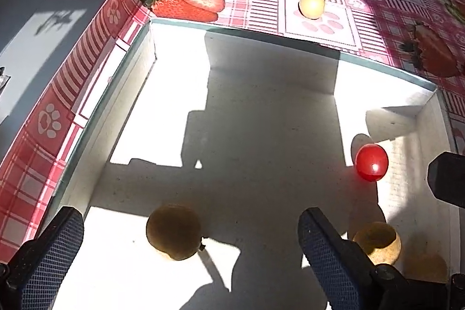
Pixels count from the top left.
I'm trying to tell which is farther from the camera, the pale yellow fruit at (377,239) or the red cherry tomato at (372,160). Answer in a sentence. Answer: From the camera's viewpoint, the farther of the pale yellow fruit at (377,239) and the red cherry tomato at (372,160) is the red cherry tomato.
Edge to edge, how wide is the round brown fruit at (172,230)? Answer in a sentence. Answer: Width-wise, the round brown fruit at (172,230) comes in at 0.024 m.
